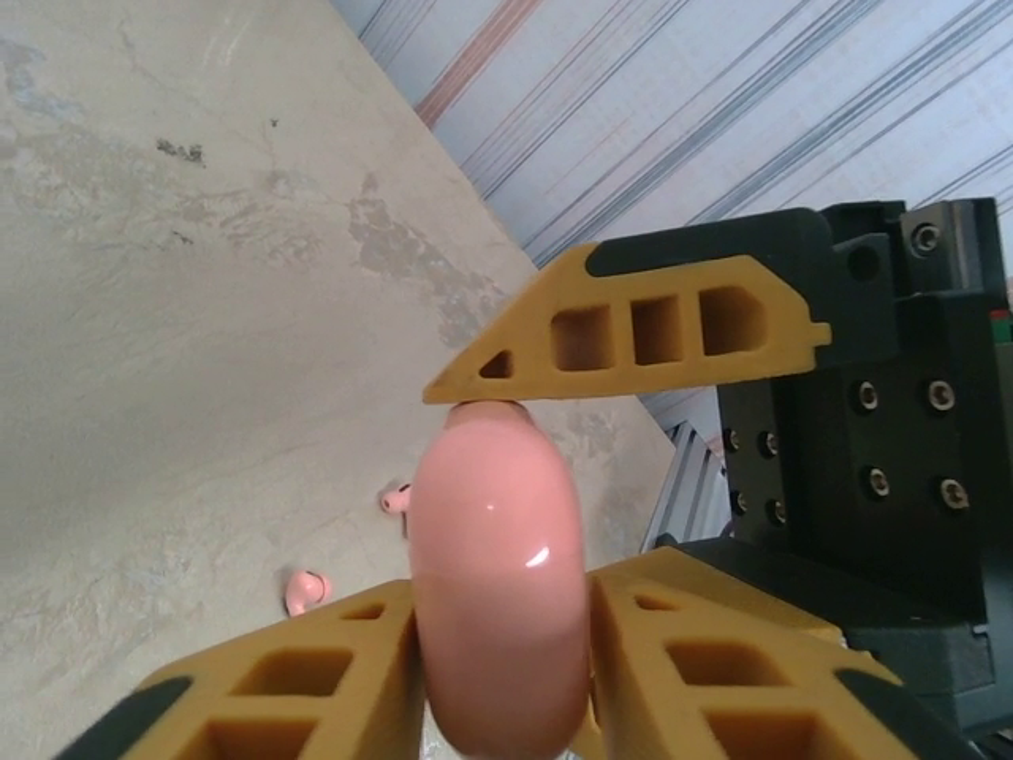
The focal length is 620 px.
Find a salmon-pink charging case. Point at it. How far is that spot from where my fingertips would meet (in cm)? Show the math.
Where the fingertips would meet: at (505, 601), depth ≈ 9.4 cm
Salmon-pink charging case: at (494, 537), depth ≈ 7.3 cm
Forward = object depth - fingertip depth = 7.3 - 9.4 = -2.1 cm
Right of the fingertips ≈ -0.1 cm
Down from the fingertips ≈ -1.5 cm
Distance = √(forward² + right² + down²) = √((-2.1)² + (-0.1)² + (-1.5)²) = 2.6 cm
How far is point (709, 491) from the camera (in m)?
0.68
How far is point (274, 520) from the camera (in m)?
0.30
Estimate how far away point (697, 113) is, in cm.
61.4
